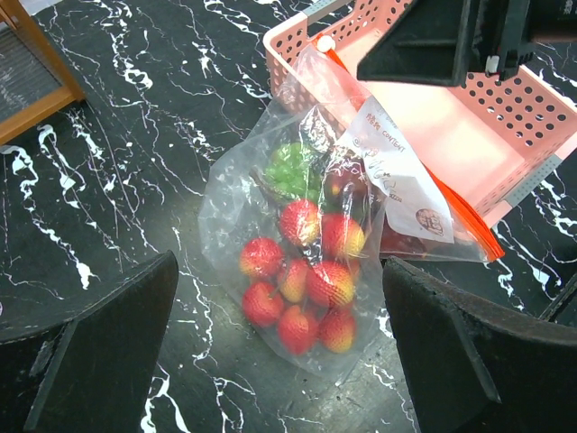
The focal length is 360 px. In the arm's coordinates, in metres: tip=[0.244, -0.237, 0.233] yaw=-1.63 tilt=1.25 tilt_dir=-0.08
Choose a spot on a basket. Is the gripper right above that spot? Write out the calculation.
Basket: pixel (491, 137)
Going straight down, the gripper lands at: (266, 310)
Gap right in the image ≈ 0.277 m
Gap up in the image ≈ 0.220 m
Image right, in the arm's axes = (cos(yaw), sin(yaw)) = (cos(-1.63), sin(-1.63)) = (-0.059, -0.998)
Image up, in the arm's axes = (-sin(yaw), cos(yaw)) = (0.998, -0.059)
Move = gap right * image right + gap up * image up = 0.277 * (-0.059, -0.998) + 0.220 * (0.998, -0.059) = (0.203, -0.289) m
Target = tip + move = (0.244, -0.237) + (0.203, -0.289) = (0.447, -0.526) m
Length of the move = sqrt(0.203^2 + (-0.289)^2) = 0.353 m
Lined up (within 0.02 m)? 0.353 >= 0.02, so no
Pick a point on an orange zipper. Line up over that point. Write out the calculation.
Orange zipper: pixel (471, 220)
Going straight down, the gripper lands at: (266, 310)
Gap right in the image ≈ 0.156 m
Gap up in the image ≈ 0.062 m
Image right, in the arm's axes = (cos(yaw), sin(yaw)) = (cos(-1.63), sin(-1.63)) = (-0.059, -0.998)
Image up, in the arm's axes = (-sin(yaw), cos(yaw)) = (0.998, -0.059)
Move = gap right * image right + gap up * image up = 0.156 * (-0.059, -0.998) + 0.062 * (0.998, -0.059) = (0.053, -0.159) m
Target = tip + move = (0.244, -0.237) + (0.053, -0.159) = (0.297, -0.396) m
Length of the move = sqrt(0.053^2 + (-0.159)^2) = 0.168 m
Already lined up (within 0.02 m)? 0.168 >= 0.02, so no
